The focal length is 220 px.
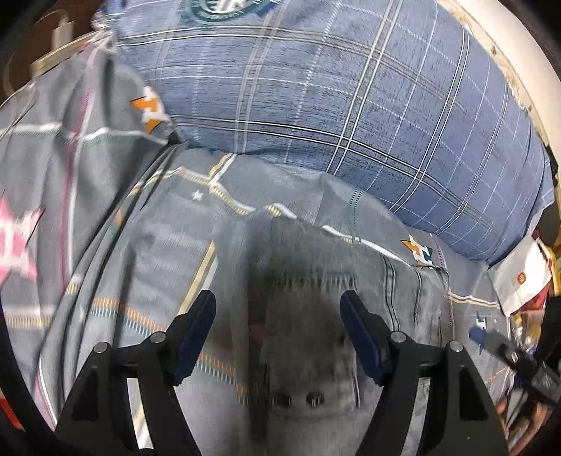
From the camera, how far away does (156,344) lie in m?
0.062

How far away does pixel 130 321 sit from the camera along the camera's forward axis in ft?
0.502

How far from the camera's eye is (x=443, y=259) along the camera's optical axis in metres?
0.351

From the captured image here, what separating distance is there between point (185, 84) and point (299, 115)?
0.561 ft

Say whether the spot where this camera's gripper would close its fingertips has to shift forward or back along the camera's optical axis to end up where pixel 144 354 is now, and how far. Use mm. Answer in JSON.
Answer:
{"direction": "back", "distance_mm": 74}

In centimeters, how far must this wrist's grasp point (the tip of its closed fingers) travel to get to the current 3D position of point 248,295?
7.8

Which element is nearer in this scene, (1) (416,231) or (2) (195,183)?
(2) (195,183)

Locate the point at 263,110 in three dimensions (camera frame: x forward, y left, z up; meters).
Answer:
(0.259, 0.020, 0.172)

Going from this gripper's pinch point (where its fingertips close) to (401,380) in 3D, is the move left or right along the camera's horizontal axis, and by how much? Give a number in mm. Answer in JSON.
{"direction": "right", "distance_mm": 39}

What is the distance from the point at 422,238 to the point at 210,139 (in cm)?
44.3

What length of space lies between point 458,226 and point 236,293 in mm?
485

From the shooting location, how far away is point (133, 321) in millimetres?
155

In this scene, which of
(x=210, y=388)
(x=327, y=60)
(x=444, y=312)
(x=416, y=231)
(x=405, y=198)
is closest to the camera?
(x=210, y=388)

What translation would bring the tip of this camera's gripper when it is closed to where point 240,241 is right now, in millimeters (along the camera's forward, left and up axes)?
(97, 41, 29)

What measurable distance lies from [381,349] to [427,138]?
0.348 m

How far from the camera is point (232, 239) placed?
23.0cm

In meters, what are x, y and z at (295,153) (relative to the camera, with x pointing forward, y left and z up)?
(0.306, -0.025, 0.124)

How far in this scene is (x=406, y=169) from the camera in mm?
301

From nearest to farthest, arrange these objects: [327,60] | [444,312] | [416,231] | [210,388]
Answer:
[210,388] → [327,60] → [444,312] → [416,231]

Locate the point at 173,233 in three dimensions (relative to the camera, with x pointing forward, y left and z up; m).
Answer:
(0.218, 0.116, 0.003)

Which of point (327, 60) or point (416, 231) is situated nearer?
point (327, 60)

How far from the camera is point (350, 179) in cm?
33.1

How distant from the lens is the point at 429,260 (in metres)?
0.336

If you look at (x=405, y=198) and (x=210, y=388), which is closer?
(x=210, y=388)

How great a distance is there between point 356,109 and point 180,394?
1.281ft

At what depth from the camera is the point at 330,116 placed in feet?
0.855

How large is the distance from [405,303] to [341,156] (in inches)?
8.90
